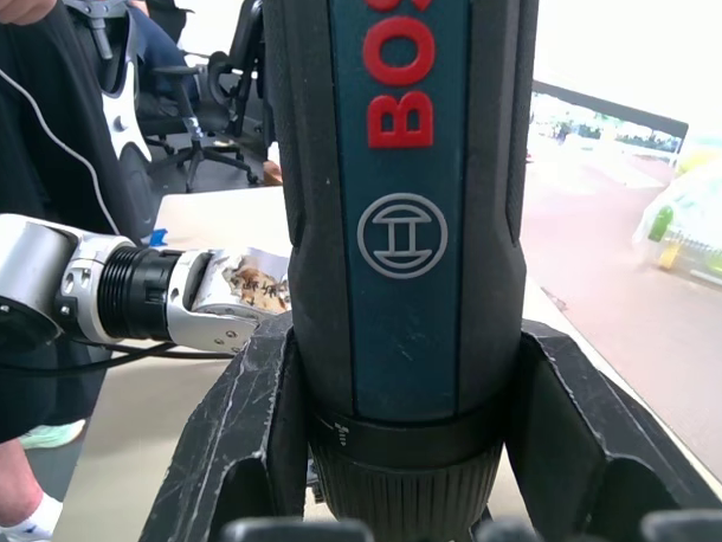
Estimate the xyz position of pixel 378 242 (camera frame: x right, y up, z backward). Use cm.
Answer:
(0.2, 0.4, -6.1)

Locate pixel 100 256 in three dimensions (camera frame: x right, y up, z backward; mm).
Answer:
(-152, 9, -272)

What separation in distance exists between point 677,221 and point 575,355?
20.00 inches

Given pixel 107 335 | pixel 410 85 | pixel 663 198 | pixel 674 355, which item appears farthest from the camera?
pixel 663 198

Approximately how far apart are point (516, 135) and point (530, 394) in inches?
1.57

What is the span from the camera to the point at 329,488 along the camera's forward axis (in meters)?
0.09

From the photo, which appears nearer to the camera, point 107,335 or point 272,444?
point 272,444

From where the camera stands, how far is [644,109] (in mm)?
825

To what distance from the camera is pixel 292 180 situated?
0.06 m

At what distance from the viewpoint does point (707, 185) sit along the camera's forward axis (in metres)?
0.49

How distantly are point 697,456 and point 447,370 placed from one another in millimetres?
312

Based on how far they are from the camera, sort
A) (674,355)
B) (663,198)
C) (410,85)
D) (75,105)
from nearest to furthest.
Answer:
1. (410,85)
2. (674,355)
3. (663,198)
4. (75,105)

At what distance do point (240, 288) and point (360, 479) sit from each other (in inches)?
7.85

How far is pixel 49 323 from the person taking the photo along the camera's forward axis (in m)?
0.28

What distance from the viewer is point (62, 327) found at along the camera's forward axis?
0.910 feet

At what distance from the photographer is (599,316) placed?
1.347 ft

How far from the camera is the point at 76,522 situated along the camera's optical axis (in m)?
0.25

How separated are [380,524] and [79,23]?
3.863ft

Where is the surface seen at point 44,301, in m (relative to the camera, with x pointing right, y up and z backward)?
(-0.181, -0.017, -0.268)

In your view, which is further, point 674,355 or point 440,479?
point 674,355

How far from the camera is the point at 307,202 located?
6.3 cm

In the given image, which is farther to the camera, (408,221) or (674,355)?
(674,355)

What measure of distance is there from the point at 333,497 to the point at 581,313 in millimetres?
388
